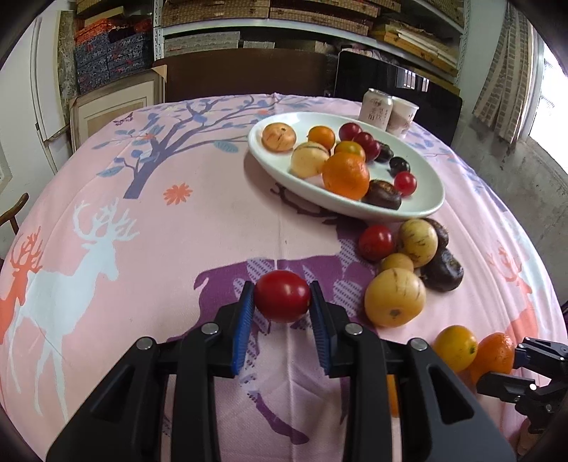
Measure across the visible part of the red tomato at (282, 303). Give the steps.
Real span ≈ 2.9 cm
Edges: (282, 270), (282, 322)
Span in the image = 322 - 270 = 52 px
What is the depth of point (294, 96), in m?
0.50
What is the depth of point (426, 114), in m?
0.99
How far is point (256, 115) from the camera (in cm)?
38.2
